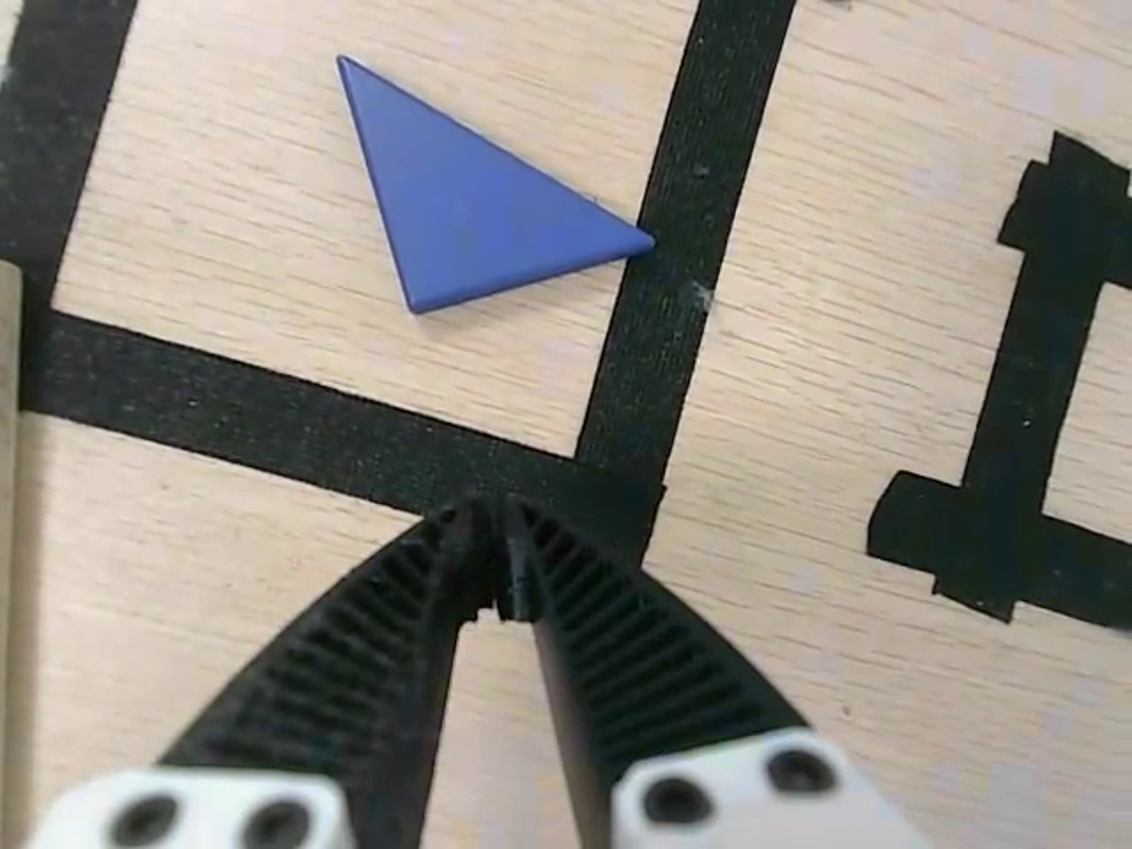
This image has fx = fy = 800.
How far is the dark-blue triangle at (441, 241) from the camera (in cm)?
14.3
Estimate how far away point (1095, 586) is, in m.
0.17
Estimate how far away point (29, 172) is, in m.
0.15
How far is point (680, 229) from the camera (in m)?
0.16
